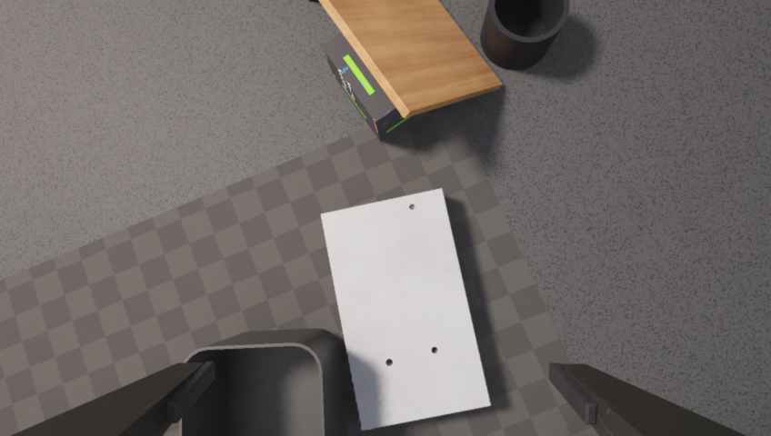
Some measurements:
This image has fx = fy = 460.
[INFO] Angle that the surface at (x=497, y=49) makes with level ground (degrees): 90°
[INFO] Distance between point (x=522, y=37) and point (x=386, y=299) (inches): 7.8 in
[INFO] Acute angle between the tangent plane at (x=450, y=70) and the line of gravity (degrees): 48°
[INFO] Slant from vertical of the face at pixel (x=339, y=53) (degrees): 90°
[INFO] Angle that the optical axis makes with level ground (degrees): 83°
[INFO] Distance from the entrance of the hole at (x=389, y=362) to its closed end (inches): 0.3 in
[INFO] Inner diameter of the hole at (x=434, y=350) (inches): 0.2 in
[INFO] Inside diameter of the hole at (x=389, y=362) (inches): 0.2 in
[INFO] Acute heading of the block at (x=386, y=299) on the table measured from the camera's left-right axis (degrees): 78°
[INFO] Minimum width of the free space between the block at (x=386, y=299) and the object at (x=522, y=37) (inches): 4.3 in
